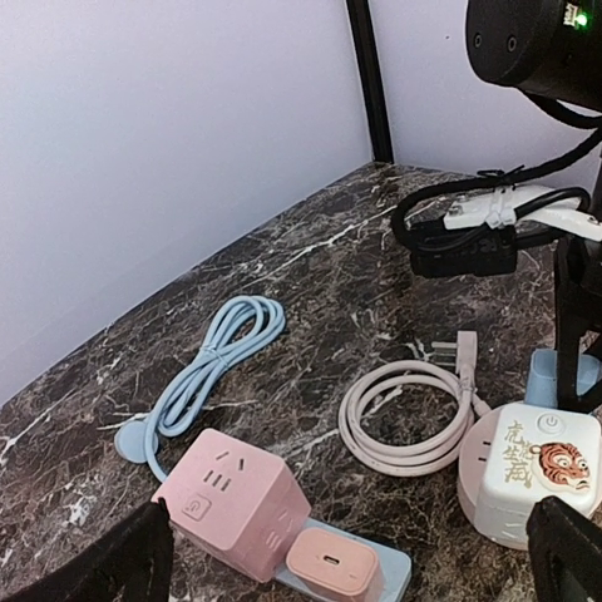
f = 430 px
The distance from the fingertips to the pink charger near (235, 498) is 0.127 m.
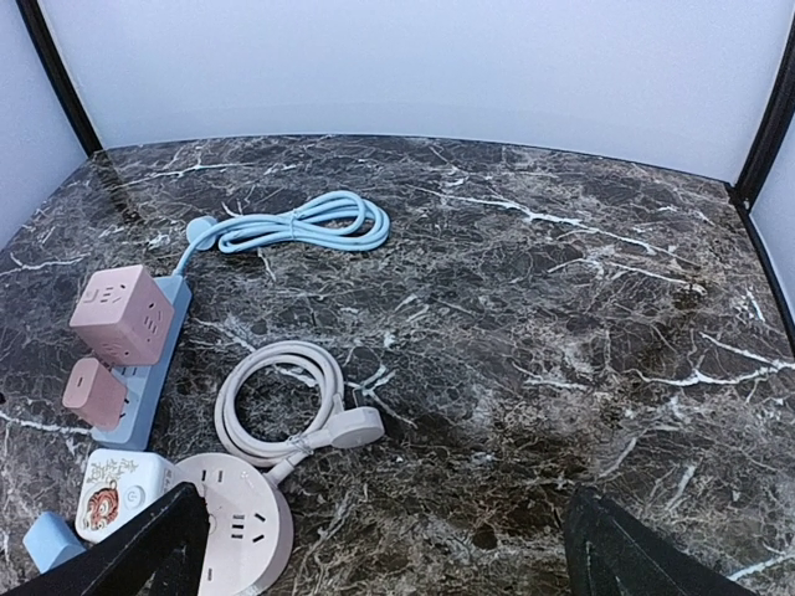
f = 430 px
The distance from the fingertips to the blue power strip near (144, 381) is 0.287 m.
